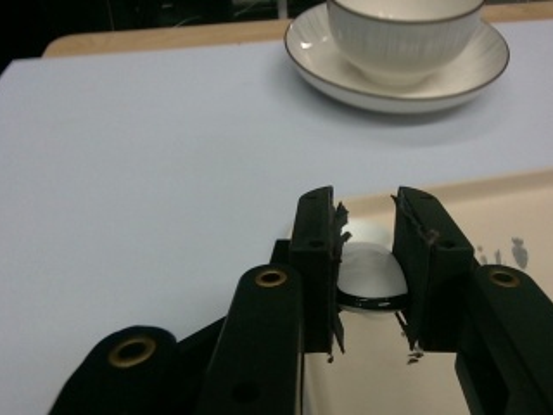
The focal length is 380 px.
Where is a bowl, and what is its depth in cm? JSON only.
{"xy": [405, 40], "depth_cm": 23.9}
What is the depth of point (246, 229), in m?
0.215
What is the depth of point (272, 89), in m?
0.311
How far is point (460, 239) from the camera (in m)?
0.080
